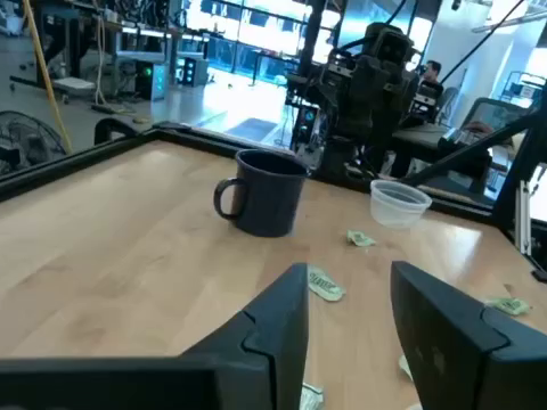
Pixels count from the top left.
The point at (260, 122) closer than the black handled mug @ (264, 190)? Reply YES or NO. Answer: NO
Which is nearer to us in this shot, the point at (334, 191) or the point at (70, 183)? Answer: The point at (70, 183)
Tell me if the point at (239, 261) is nearer to the camera than 30 inches. Reply YES or NO. Answer: YES
Camera-to-point at (264, 236) range? No need to be exact. Spell it out. Answer: Twenty inches
camera to the point at (234, 276) distance pls
No need to be exact. Spell it out. Answer: Sixteen inches
How much distance separates the camera from the point at (438, 244)? No need to be exact. Spell it out. Answer: Twenty-three inches
I'm wondering how far the point at (334, 191) is from the black handled mug @ (264, 190). No need to be exact. Spell it out. Answer: Eleven inches
